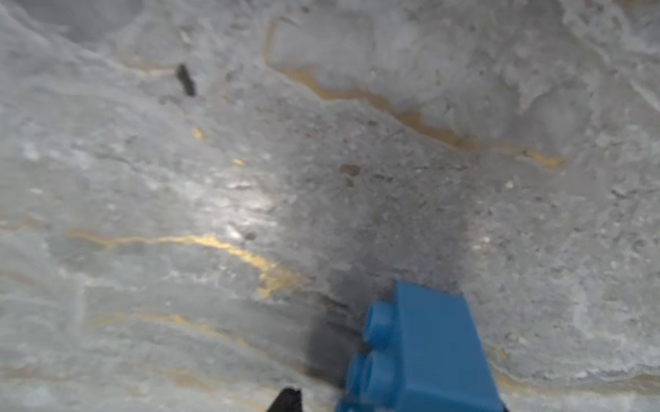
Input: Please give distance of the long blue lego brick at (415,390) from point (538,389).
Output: 58 mm
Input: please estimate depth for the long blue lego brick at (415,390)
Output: 68 mm
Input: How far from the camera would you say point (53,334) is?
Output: 109 mm
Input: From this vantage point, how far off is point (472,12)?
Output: 69 mm
